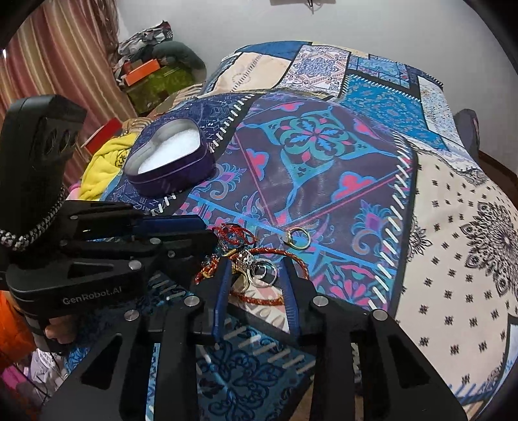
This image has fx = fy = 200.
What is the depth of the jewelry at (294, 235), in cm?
14.3
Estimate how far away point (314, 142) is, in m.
0.168
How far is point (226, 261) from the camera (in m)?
0.110
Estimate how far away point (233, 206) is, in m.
0.167
